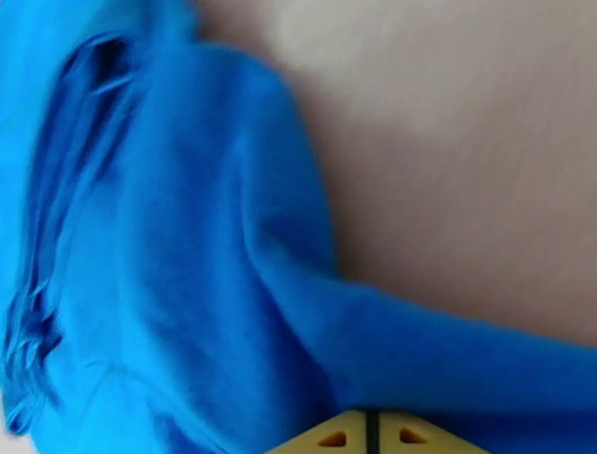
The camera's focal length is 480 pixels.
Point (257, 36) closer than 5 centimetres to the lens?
No.
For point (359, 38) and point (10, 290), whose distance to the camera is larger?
That would be point (10, 290).
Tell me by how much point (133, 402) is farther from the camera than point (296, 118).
Roughly 3.8 centimetres farther from the camera.
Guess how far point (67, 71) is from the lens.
14.1 centimetres.
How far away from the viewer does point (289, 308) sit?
Point (289, 308) sits about 9.6 centimetres away.
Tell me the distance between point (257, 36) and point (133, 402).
About 11.4 centimetres apart.
